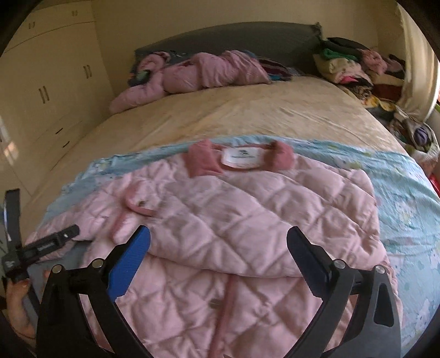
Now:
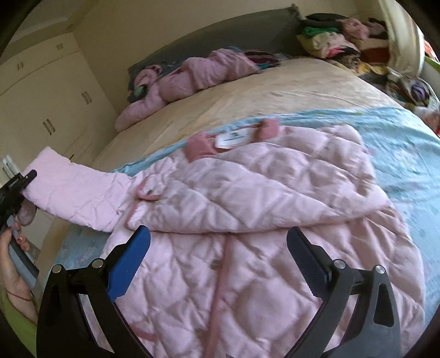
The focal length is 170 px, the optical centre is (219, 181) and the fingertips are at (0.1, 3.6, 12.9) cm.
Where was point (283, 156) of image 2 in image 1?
[300, 197]
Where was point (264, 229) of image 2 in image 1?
[273, 277]
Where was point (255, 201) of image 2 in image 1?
[268, 246]
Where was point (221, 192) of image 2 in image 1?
[230, 227]
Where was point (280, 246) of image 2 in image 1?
[286, 293]
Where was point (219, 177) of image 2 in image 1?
[228, 208]
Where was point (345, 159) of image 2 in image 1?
[358, 212]
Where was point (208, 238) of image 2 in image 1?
[208, 275]
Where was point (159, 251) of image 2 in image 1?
[149, 277]
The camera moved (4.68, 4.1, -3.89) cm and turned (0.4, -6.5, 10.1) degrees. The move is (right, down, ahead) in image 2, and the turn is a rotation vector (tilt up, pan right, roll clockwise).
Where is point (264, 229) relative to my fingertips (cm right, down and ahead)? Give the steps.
Same point in image 1: (273, 277)
Lens distortion: too large to triangulate
Depth by eye ≈ 20.4 cm
Right of the camera ≈ 5.7 cm
Down from the camera ≈ 6.1 cm
From the fingertips = (right, down, depth) - fingertips = (5.7, 6.1, 20.4) - (0.1, 3.6, 12.9) = (5.6, 2.5, 7.5) cm
Between the fingers? no
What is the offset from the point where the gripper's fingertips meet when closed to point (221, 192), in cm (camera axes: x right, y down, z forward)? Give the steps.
Same point in image 1: (230, 227)
Lens distortion: small
Corrected for the turn = (230, 227) rotated by (-0.4, 6.5, -10.1) degrees = (258, 225)
Parallax in x = 258 - 221 = 37 px
Pixels from centre = 258 - 219 = 39 px
Depth = (focal length × move right - pixels from centre × move ahead) / parallax = (170 × 4.68 - 39 × (-3.89)) / 37 = (795.6 - (-151.71)) / 37 = 947.31 / 37 = 25.6 cm
Right of the camera = (x - centre x) × depth / focal length = (221 - 219) × 25.6 / 170 = 0.3 cm
Down from the camera = (y - centre y) × depth / focal length = (192 - 181) × 25.6 / 170 = 1.7 cm
From the fingertips = (right, down, depth) - fingertips = (0.3, 1.7, 25.6) - (0.1, 3.6, 12.9) = (0.2, -1.9, 12.7) cm
Between the fingers? no
